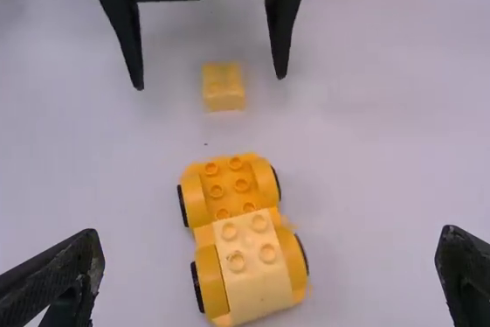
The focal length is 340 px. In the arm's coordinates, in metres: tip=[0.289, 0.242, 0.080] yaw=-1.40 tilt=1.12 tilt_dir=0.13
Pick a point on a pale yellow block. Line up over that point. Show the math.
Pale yellow block: pixel (254, 270)
Spot straight below the gripper: (253, 305)
Offset right in the image ≈ -0.001 m
Offset up in the image ≈ 0.014 m
Image right, in the arm's axes = (cos(yaw), sin(yaw)) = (cos(-1.40), sin(-1.40)) = (0.170, -0.985)
Image up, in the arm's axes = (-sin(yaw), cos(yaw)) = (0.985, 0.170)
Move = offset right · image right + offset up · image up = -0.001 · (0.170, -0.985) + 0.014 · (0.985, 0.170) = (0.014, 0.003) m
Goal = tip + move = (0.289, 0.242) + (0.014, 0.003) = (0.303, 0.245) m
Length of the move = √(0.014² + 0.003²) = 0.014 m
Lined up to begin with (within 0.02 m)? 0.014 < 0.02, so yes
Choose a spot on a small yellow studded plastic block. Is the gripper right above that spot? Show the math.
Small yellow studded plastic block: pixel (224, 86)
Spot straight below the gripper: (253, 305)
Offset right in the image ≈ -0.026 m
Offset up in the image ≈ 0.153 m
Image right, in the arm's axes = (cos(yaw), sin(yaw)) = (cos(-1.40), sin(-1.40)) = (0.170, -0.985)
Image up, in the arm's axes = (-sin(yaw), cos(yaw)) = (0.985, 0.170)
Move = offset right · image right + offset up · image up = -0.026 · (0.170, -0.985) + 0.153 · (0.985, 0.170) = (0.146, 0.052) m
Goal = tip + move = (0.289, 0.242) + (0.146, 0.052) = (0.435, 0.294) m
Length of the move = √(0.146² + 0.052²) = 0.155 m
Lined up (within 0.02 m)? 0.155 ≥ 0.02, so no
